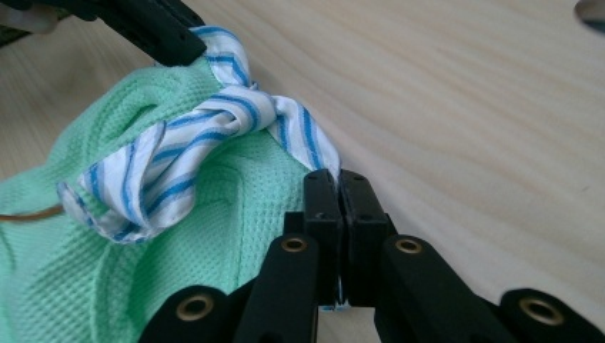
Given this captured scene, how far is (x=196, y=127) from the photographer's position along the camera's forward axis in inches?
3.78

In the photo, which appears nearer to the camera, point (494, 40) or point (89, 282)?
point (89, 282)

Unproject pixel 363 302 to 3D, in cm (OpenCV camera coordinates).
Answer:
(1.5, 3.2, 7.4)

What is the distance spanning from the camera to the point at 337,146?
0.15 meters

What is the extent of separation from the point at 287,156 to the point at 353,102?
0.07m

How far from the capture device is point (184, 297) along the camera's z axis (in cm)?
5.6

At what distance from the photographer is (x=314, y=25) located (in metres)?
0.21

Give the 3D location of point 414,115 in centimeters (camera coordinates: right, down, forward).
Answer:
(5.8, -2.9, 16.1)

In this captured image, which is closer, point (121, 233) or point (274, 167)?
point (121, 233)

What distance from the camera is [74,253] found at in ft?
0.30

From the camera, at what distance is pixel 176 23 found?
144 mm

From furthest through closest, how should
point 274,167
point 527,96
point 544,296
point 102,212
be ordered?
point 527,96 → point 274,167 → point 102,212 → point 544,296

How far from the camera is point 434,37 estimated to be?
7.52 inches

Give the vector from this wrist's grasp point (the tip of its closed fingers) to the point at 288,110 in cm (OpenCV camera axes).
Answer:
(-1.4, -3.0, 0.6)

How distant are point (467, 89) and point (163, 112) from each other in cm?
15.1

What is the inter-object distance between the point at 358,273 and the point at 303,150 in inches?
2.13

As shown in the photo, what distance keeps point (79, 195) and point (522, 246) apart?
157mm

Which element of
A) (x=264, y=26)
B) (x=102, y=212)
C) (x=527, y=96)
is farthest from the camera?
(x=264, y=26)

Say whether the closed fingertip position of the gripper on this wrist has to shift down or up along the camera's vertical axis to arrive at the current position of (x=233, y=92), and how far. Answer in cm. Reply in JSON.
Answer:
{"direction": "up", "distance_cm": 3.6}

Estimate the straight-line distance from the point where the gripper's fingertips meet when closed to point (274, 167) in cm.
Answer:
2.0

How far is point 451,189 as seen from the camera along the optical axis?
13.7 centimetres

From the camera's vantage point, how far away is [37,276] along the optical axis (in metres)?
0.09

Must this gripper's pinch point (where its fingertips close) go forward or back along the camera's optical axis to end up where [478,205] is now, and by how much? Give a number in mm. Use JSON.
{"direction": "forward", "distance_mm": 19}

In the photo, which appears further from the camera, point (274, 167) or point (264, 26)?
point (264, 26)

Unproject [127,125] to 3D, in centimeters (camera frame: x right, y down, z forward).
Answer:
(-8.4, -2.2, 14.9)

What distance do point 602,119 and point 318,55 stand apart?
0.15 meters

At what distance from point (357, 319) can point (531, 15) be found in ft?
0.69
